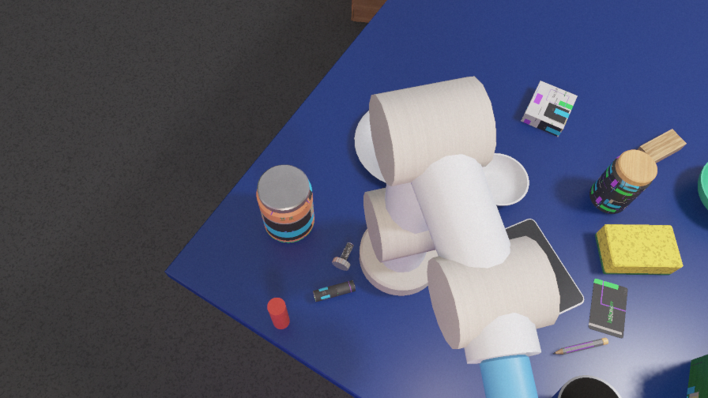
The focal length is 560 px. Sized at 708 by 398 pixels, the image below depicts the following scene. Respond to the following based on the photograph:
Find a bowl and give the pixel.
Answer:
(506, 179)

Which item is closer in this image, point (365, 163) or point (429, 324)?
point (429, 324)

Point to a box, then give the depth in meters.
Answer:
[549, 108], 1.023 meters

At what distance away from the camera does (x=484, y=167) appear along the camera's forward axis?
0.98 metres

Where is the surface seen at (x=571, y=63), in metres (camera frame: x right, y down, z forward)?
(0.434, -0.270, 1.108)

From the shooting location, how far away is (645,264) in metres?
0.87

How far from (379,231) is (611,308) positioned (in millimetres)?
427

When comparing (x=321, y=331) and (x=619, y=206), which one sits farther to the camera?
(x=619, y=206)

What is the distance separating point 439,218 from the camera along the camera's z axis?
1.882ft

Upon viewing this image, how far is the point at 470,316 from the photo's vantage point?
548mm

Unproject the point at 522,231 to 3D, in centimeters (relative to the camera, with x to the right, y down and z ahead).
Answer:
(28.2, 5.5, 92.8)

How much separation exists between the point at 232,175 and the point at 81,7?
3.303 feet

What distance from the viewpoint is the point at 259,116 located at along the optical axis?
6.503 ft

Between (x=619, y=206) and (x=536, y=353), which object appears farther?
(x=619, y=206)

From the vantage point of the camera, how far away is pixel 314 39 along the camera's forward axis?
215.5 centimetres

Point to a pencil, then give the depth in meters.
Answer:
[582,346], 0.842 meters

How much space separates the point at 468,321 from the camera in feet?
1.80

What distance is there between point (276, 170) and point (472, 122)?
368 millimetres

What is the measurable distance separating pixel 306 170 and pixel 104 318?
101.0 cm

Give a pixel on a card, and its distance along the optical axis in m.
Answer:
[608, 308], 0.879 m

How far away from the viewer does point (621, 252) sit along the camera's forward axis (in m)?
0.88
